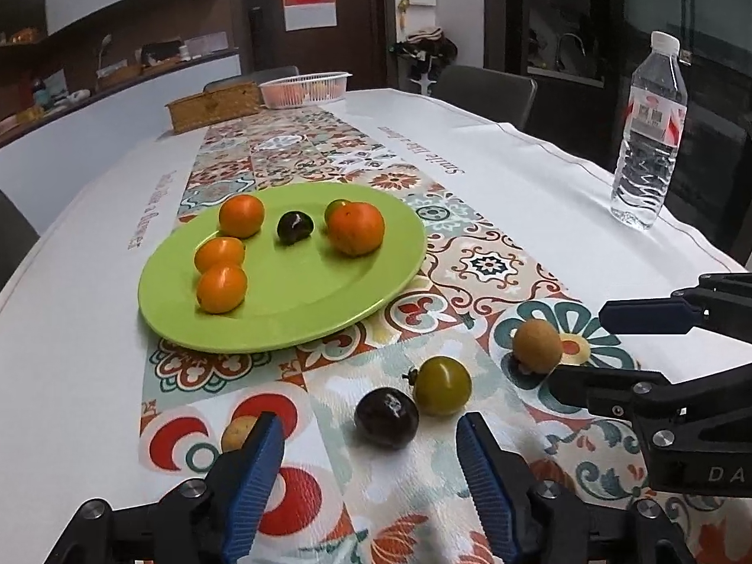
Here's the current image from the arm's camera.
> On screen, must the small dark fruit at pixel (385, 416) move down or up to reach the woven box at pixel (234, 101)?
up
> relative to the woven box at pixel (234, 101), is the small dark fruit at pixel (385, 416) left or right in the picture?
right
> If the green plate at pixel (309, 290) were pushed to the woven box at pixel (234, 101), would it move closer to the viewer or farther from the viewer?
farther
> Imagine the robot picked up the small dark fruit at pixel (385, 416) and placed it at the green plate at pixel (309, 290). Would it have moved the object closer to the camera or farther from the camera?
farther
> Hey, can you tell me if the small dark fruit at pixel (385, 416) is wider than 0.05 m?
Nope
